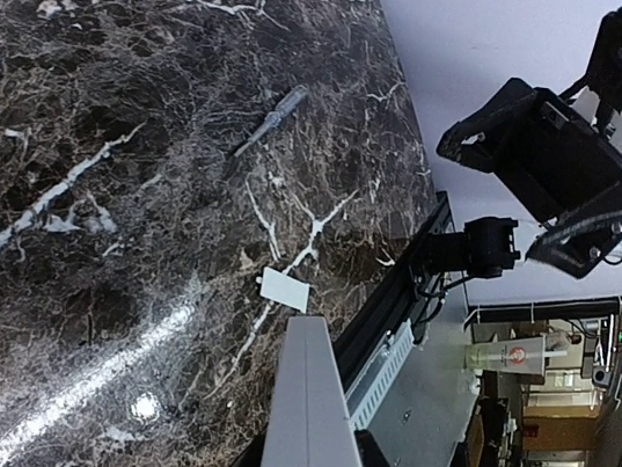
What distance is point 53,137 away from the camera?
0.179 m

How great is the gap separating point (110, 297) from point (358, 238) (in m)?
0.299

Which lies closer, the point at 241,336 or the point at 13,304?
the point at 13,304

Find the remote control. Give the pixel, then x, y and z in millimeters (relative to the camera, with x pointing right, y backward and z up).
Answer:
[311, 422], at (0, -82, -42)

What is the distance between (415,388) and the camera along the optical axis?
547mm

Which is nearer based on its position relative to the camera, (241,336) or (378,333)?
(241,336)

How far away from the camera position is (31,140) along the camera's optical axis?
168 millimetres

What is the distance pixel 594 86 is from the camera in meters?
0.171

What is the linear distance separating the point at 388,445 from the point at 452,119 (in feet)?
1.926

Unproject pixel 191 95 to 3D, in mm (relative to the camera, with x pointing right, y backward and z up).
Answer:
(-85, -265, 99)

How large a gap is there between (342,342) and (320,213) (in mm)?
133

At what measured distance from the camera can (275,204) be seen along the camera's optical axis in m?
0.332

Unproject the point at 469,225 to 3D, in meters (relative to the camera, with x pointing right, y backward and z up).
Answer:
(0.235, -0.559, 0.012)

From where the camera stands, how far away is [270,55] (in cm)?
34.7

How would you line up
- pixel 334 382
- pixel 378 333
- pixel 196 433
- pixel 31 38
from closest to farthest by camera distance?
pixel 334 382 → pixel 31 38 → pixel 196 433 → pixel 378 333

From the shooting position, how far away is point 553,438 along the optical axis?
159.97 inches

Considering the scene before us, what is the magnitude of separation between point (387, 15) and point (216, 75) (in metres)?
0.568

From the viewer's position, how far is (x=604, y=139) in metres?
0.186
